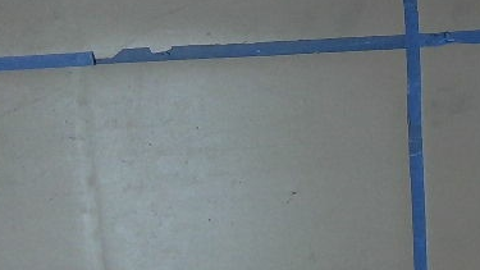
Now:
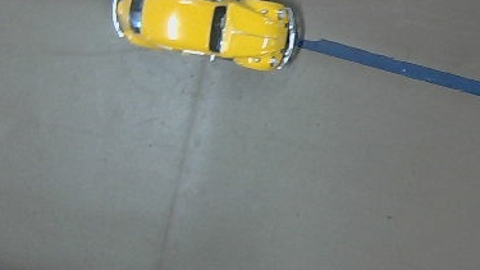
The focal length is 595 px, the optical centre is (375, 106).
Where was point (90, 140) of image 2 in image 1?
out of view
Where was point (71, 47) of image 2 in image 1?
out of view
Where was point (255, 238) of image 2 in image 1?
[177, 253]
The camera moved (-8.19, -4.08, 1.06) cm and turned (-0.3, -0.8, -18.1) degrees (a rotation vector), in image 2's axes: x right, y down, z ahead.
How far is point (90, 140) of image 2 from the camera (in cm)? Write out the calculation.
Match in image 1: out of view, so can't triangulate
Estimated depth ≈ 44.3 cm
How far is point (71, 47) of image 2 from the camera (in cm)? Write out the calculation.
Match in image 1: out of view, so can't triangulate
Estimated depth ≈ 43.3 cm
